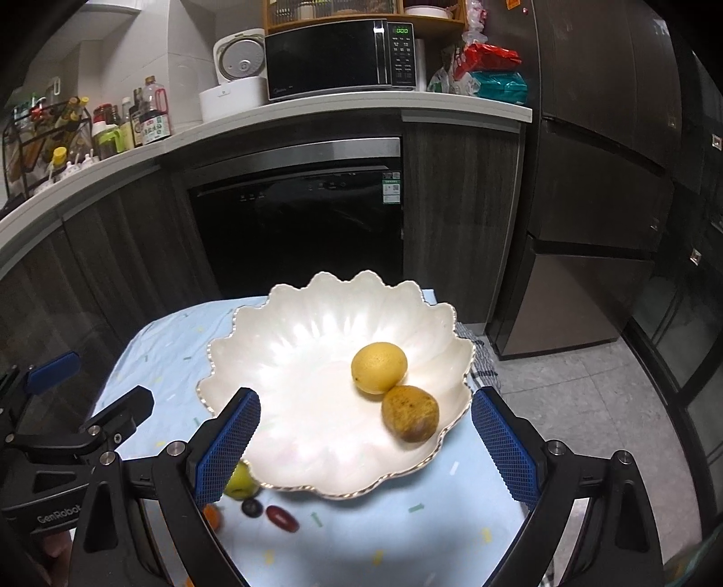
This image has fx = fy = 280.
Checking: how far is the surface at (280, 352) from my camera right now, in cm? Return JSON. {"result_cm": 34.9}
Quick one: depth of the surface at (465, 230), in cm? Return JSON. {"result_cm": 73.1}
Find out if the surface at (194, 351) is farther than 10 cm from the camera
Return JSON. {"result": true}
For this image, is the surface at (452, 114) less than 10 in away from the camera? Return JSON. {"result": false}
